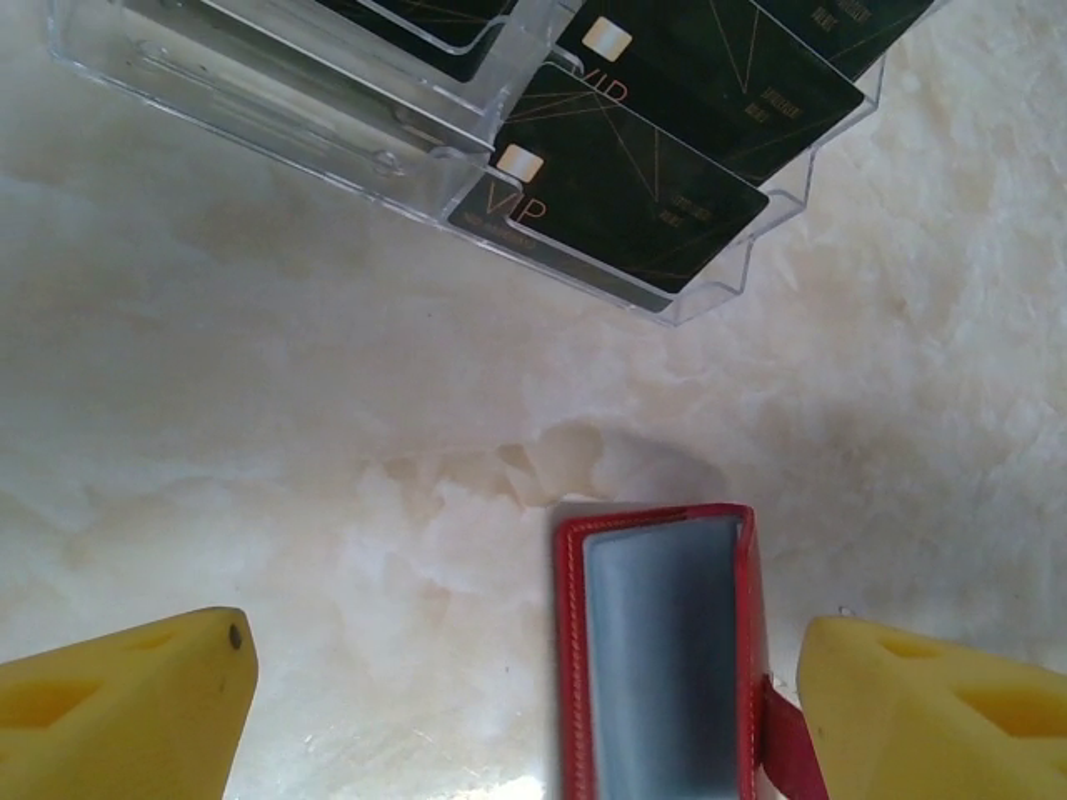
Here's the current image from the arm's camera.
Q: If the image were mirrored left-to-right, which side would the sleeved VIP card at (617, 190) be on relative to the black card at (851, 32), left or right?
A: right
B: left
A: A
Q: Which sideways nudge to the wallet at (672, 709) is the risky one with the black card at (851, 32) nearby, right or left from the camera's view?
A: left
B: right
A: B
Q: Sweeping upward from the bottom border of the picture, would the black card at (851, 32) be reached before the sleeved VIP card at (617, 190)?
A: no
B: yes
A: A
